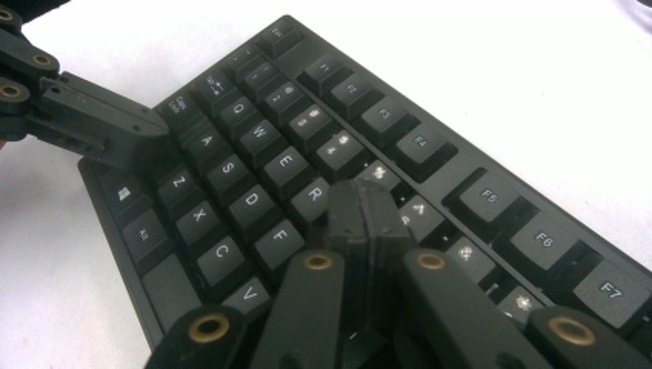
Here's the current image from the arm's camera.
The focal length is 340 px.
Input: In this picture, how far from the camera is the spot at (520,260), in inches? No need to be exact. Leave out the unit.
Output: 4
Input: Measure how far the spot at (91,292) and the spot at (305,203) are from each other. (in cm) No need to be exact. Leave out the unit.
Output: 10
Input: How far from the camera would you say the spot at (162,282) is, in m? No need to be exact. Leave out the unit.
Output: 0.12
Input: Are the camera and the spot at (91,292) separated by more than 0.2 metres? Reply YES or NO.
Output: NO
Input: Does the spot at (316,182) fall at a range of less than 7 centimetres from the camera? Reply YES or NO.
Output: NO
